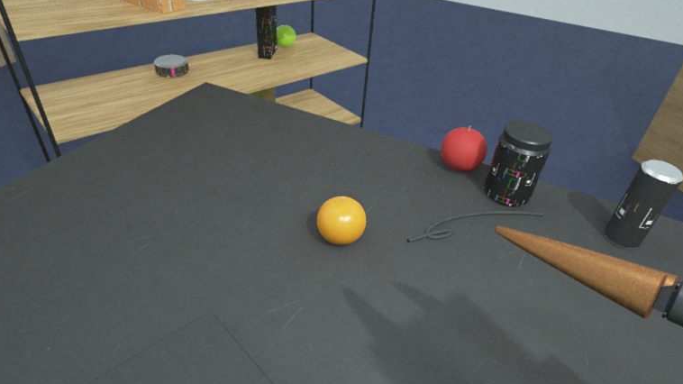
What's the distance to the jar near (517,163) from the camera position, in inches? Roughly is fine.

About 27 inches

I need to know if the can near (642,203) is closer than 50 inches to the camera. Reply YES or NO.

YES

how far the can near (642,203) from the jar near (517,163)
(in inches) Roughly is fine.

About 7 inches

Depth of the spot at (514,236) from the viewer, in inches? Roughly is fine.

About 12 inches

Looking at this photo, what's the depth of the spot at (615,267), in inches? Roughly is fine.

About 10 inches

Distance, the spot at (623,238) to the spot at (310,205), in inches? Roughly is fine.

About 19 inches

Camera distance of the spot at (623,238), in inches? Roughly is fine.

About 26 inches

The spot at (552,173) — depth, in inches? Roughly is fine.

About 83 inches

